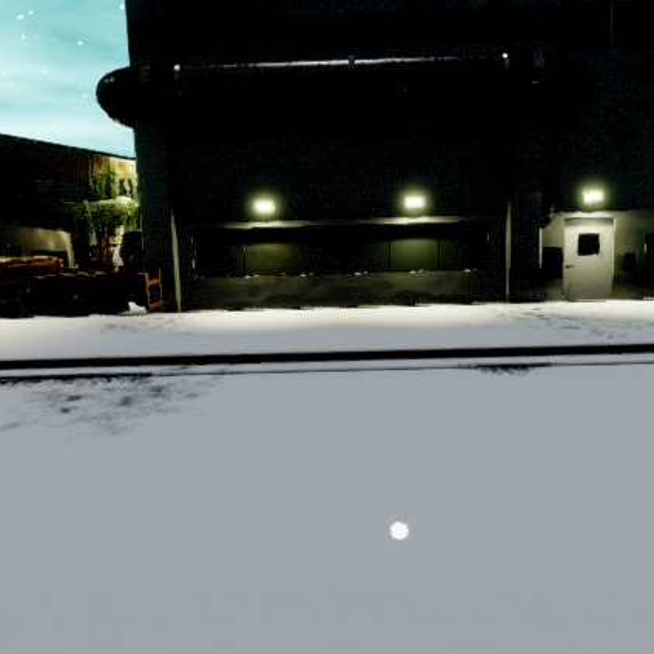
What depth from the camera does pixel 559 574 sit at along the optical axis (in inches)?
134

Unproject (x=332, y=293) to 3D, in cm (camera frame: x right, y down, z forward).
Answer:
(18, -106, 1516)

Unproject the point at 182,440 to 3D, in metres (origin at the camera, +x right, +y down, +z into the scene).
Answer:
(-1.66, 1.29, 5.86)

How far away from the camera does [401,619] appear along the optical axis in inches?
121

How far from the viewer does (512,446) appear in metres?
5.35

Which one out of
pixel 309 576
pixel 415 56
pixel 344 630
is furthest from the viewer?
pixel 415 56

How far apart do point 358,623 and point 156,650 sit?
1.15m

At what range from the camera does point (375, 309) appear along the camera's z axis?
1383cm

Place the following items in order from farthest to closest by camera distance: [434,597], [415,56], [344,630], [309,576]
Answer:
[415,56] → [309,576] → [434,597] → [344,630]

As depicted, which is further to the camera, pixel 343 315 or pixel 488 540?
pixel 343 315

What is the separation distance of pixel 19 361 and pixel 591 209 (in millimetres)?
15128

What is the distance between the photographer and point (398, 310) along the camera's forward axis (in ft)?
44.0

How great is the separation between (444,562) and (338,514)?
3.17 feet

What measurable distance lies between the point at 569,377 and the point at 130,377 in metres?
7.27

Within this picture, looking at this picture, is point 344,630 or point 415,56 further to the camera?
point 415,56

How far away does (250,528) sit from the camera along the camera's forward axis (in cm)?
407

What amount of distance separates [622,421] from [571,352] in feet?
10.0

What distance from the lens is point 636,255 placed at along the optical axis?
14.7 m

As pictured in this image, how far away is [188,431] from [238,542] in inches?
98.5

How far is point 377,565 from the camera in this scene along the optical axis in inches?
140

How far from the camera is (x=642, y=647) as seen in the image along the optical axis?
281 cm

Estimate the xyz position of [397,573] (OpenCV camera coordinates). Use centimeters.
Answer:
(48, 166, 348)

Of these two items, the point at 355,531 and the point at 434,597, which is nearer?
the point at 434,597
